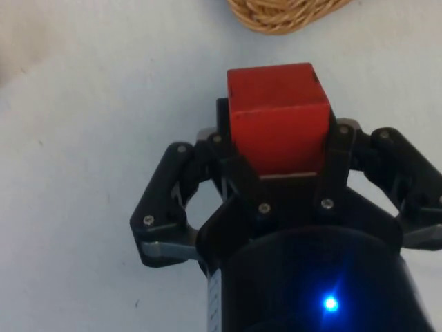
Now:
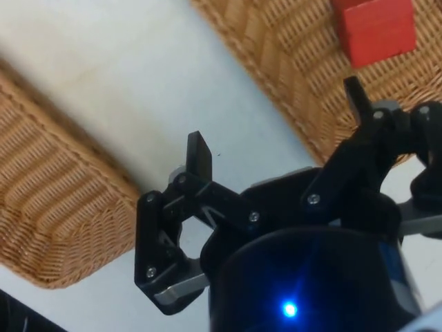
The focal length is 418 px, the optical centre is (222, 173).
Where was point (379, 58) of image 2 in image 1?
out of view
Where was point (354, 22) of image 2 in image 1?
out of view
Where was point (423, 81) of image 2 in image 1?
out of view
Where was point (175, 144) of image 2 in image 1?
out of view
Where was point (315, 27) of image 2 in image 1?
out of view
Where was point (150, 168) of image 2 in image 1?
out of view
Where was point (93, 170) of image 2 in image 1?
out of view
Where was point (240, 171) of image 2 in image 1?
[117, 29]
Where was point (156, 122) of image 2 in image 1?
out of view
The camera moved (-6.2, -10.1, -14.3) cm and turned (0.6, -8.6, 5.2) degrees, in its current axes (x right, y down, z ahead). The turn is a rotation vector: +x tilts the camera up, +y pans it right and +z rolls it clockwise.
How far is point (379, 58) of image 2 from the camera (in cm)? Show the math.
Match in image 1: out of view, so can't triangulate
Estimated depth ≈ 33.2 cm
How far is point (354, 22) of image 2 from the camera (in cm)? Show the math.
Match in image 1: out of view, so can't triangulate
Estimated depth ≈ 31.8 cm
